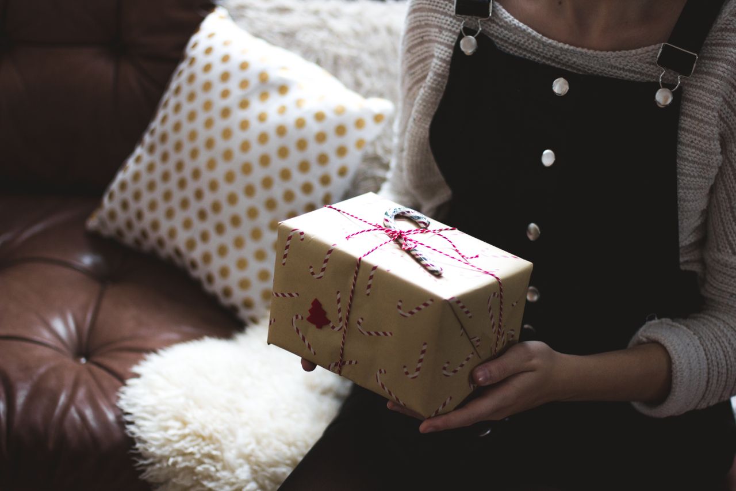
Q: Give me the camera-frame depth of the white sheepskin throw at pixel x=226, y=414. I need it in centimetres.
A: about 124.6 centimetres
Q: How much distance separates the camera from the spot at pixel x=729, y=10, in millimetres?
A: about 1056 millimetres
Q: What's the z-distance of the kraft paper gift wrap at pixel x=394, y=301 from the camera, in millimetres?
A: about 947 millimetres
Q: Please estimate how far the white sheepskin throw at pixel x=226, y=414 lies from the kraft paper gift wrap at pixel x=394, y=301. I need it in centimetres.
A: about 39.1 centimetres
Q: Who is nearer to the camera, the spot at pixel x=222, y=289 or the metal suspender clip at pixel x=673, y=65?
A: the metal suspender clip at pixel x=673, y=65
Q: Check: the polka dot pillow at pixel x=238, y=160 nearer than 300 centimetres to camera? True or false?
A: true
